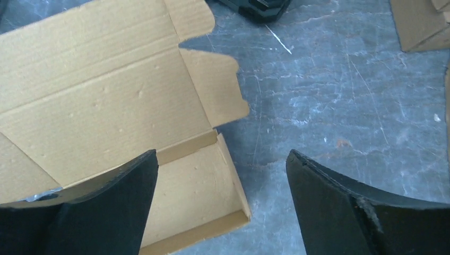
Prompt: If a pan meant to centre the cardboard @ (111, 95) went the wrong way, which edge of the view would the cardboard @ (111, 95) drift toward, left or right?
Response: Left.

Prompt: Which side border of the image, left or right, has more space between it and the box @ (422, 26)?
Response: Left.

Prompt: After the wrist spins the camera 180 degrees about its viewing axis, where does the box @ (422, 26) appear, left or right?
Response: Left.

